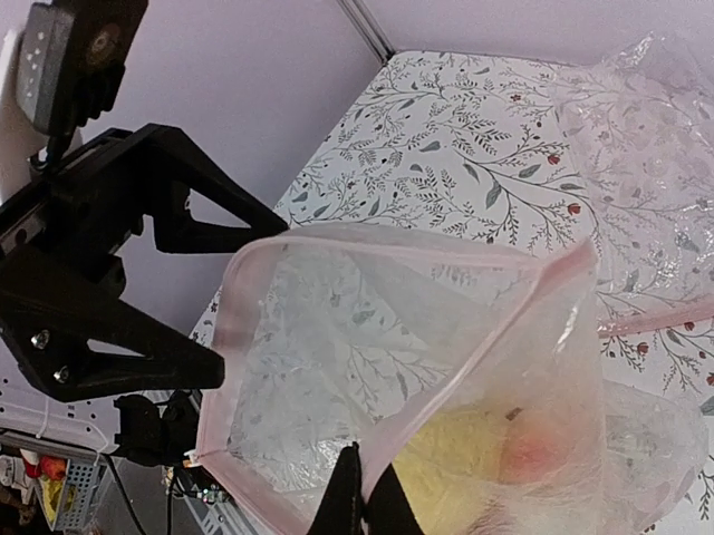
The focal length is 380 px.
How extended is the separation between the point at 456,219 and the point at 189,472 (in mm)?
513

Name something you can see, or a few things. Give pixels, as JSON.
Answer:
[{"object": "zipper", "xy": [368, 251]}]

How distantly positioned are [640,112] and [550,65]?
0.161 meters

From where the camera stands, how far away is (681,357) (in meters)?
0.248

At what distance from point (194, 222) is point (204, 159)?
4.1 cm

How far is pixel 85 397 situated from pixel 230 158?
1.810ft

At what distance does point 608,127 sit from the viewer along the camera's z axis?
0.373 m

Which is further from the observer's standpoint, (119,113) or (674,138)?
(119,113)

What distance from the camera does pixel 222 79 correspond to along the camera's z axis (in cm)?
53.5

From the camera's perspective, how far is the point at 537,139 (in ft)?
1.385

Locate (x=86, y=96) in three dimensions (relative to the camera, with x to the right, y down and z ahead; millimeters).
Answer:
(-93, -58, 98)

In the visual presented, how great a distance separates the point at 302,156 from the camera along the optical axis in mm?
698

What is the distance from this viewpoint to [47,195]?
0.362 feet

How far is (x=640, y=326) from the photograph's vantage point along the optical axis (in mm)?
280

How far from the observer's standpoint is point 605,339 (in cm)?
29.6

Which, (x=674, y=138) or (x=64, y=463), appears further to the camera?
(x=64, y=463)

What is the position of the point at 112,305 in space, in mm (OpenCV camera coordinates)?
(-73, 12, 96)

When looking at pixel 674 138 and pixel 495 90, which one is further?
pixel 495 90
